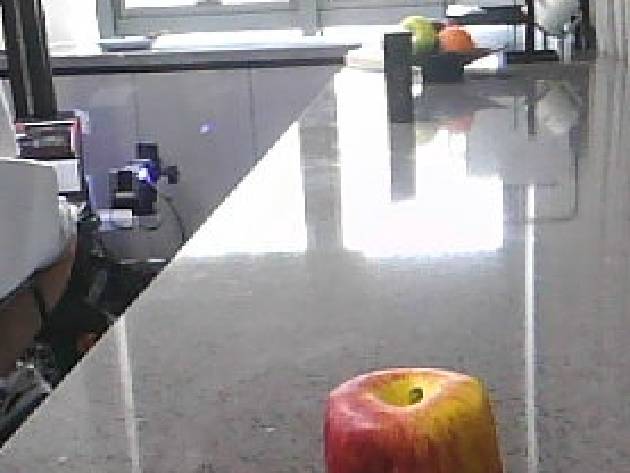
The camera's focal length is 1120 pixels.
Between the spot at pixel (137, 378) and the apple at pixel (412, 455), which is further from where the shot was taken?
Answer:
spot at pixel (137, 378)
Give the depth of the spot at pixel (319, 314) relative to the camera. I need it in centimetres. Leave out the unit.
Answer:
73.9
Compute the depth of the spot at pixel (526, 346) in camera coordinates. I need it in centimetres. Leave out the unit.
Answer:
64.5
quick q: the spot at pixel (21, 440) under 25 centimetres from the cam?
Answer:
No.
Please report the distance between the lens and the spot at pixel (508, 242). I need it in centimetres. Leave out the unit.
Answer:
91.1
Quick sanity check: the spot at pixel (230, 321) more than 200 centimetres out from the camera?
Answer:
No.
